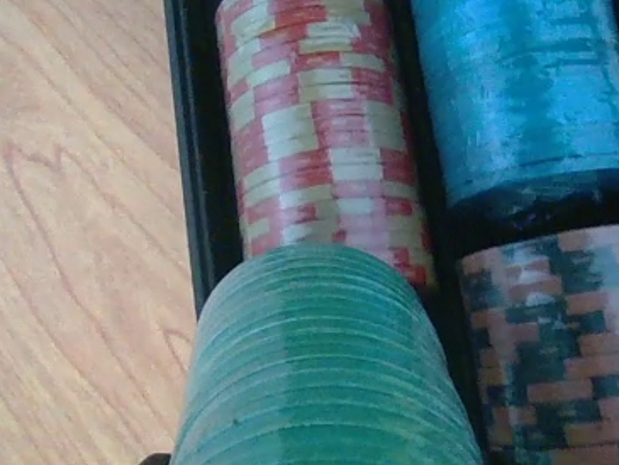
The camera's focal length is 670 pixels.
the spot at (231, 357) camera range (meters) ... 0.078
camera range to the spot at (434, 190) (meters) ... 0.135
farther from lens, the spot at (316, 34) or the spot at (277, 296) ... spot at (316, 34)
